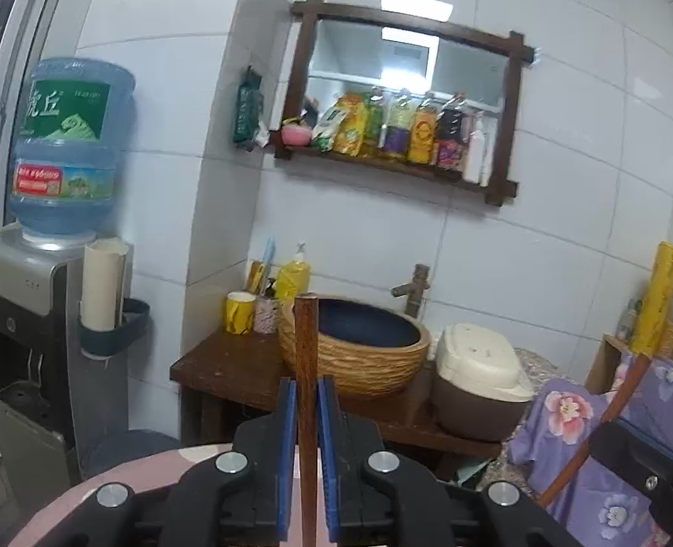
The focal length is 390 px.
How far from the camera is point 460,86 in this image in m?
1.074

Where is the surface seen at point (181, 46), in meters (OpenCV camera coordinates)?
(-0.358, -0.548, 0.755)

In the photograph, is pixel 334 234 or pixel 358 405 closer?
pixel 358 405

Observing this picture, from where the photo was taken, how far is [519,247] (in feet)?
3.756

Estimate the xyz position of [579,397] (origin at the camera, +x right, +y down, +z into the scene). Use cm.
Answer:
(60.1, 29.2, 77.5)

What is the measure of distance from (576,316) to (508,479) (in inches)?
26.49

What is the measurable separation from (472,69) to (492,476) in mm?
1158

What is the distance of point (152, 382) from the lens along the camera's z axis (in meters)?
0.924

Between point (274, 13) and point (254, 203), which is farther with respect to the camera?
point (254, 203)

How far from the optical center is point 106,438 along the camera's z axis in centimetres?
84.9

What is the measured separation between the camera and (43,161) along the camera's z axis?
589 mm

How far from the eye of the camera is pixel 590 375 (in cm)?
116.9

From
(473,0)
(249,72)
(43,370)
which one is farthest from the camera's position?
(473,0)

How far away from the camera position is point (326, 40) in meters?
1.097

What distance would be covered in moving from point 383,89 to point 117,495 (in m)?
1.188

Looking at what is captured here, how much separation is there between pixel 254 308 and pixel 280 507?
1081 millimetres

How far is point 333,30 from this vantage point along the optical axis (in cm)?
108.6

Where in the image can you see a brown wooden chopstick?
(306,433)
